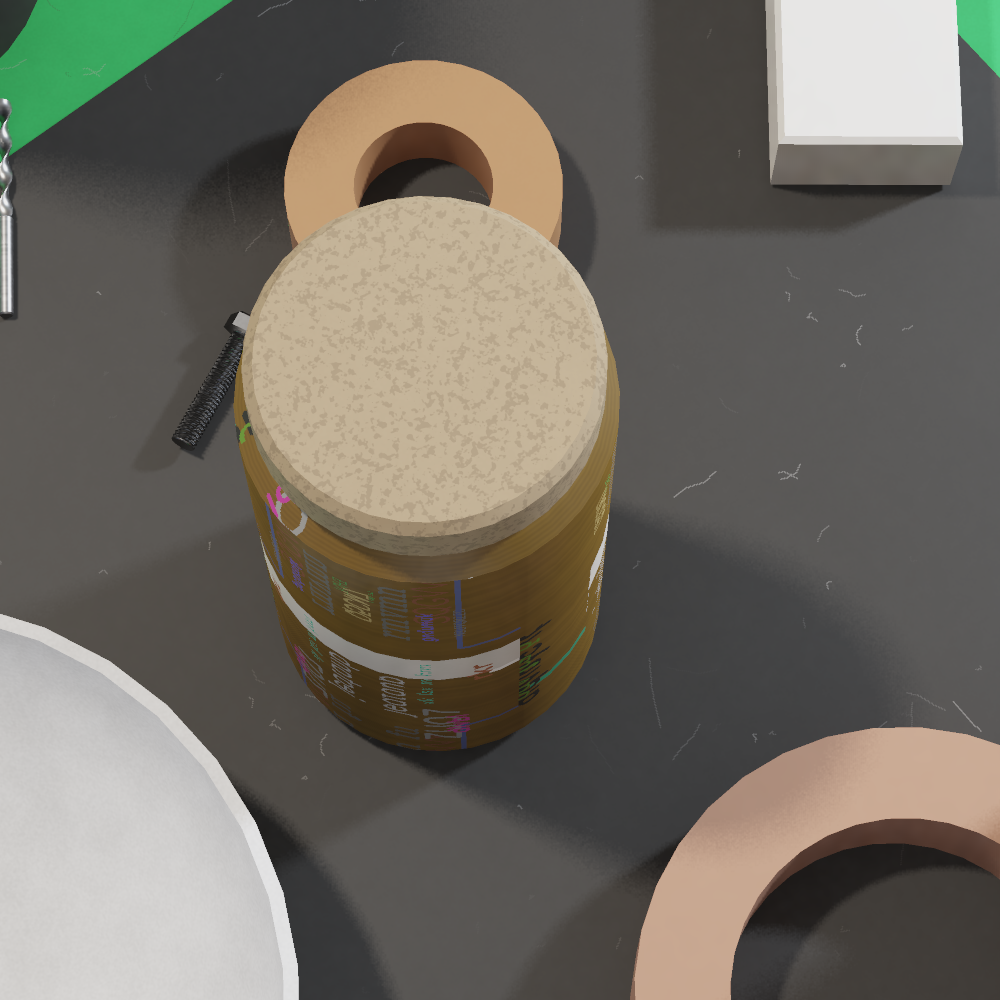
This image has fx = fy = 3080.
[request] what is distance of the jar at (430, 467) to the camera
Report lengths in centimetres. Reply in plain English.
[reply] Looking through the camera, the jar at (430, 467) is about 54.6cm away.
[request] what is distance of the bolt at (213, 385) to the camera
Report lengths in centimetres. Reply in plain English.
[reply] Looking through the camera, the bolt at (213, 385) is about 70.1cm away.
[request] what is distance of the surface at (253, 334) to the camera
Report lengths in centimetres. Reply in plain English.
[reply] Looking through the camera, the surface at (253, 334) is about 55.4cm away.
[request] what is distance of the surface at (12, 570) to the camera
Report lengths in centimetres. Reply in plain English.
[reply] Looking through the camera, the surface at (12, 570) is about 69.5cm away.
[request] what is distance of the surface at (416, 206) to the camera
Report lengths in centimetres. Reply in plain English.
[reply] Looking through the camera, the surface at (416, 206) is about 56.2cm away.
